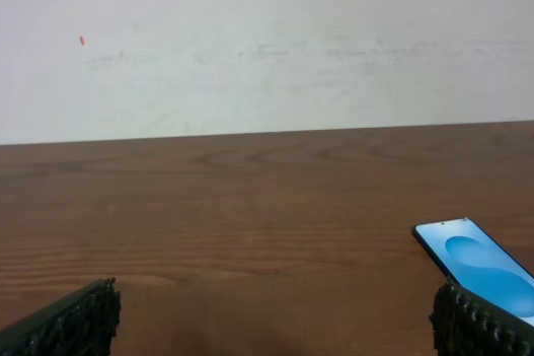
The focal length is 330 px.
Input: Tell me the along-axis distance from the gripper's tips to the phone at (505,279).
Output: I'd say 16.5 centimetres.
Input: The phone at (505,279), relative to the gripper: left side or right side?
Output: Hmm, right.
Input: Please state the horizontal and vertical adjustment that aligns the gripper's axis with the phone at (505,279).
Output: The gripper should go 21.3 centimetres to the right and 14.4 centimetres down.
